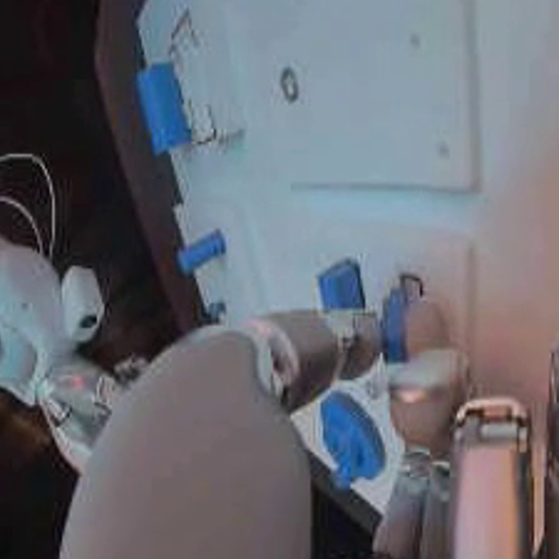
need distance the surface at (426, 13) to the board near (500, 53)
27 mm
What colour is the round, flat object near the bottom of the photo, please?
Blue.
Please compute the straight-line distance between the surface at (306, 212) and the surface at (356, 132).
60 mm
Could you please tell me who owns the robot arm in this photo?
Sorry, the photo can't show that.
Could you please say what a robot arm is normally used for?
Moving and handling objects.
